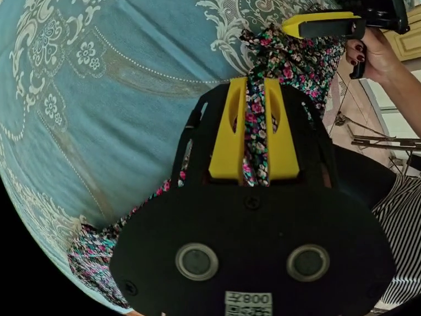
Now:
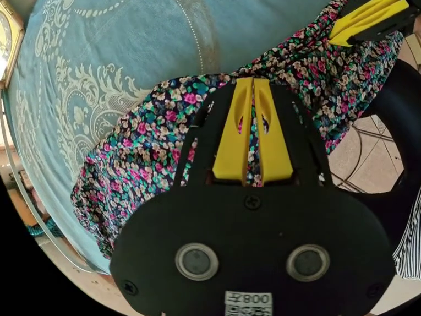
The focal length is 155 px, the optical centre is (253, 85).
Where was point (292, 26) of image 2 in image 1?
[163, 167]
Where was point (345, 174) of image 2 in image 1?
hidden
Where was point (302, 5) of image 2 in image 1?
[169, 133]
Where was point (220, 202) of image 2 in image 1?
on the gripper
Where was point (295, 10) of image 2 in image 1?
[161, 142]
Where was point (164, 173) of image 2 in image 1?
out of view
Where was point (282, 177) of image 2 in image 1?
on the gripper
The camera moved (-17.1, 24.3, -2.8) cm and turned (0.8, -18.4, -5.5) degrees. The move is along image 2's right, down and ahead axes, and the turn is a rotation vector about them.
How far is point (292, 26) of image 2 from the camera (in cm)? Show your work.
Same point in image 1: (163, 167)
Lens distortion: too large to triangulate
Depth by eye ≈ 28.4 cm
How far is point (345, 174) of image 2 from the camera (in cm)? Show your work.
Same point in image 1: hidden, so can't triangulate
Depth by eye ≈ 94.4 cm
